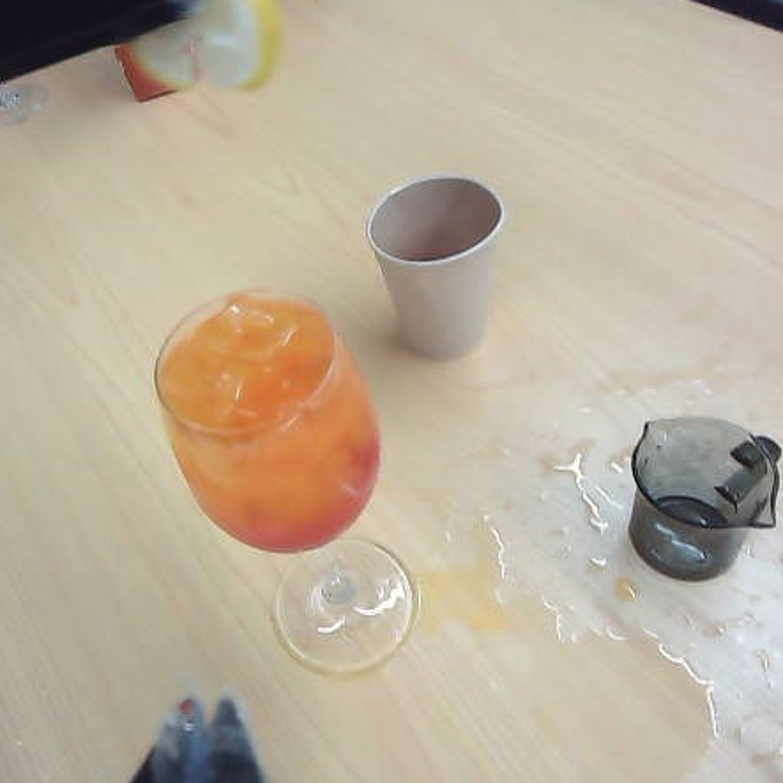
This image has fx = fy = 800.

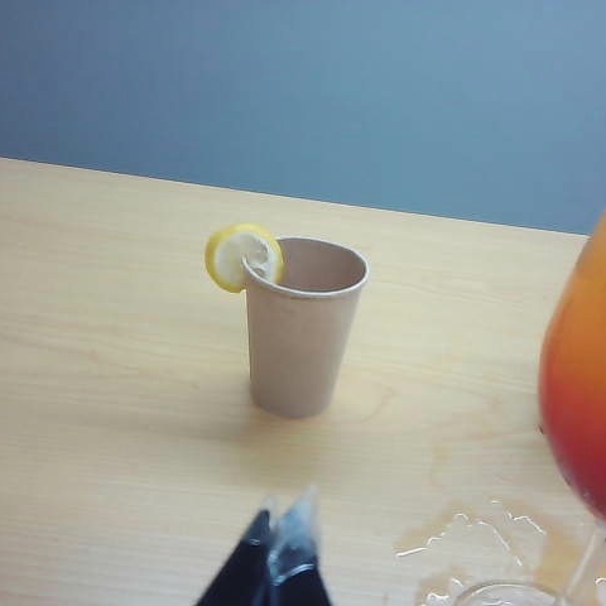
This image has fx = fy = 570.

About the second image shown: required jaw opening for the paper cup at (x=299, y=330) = 6.0 cm.
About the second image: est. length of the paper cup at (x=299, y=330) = 11.1 cm.
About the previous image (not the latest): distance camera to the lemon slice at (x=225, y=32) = 22.9 cm.
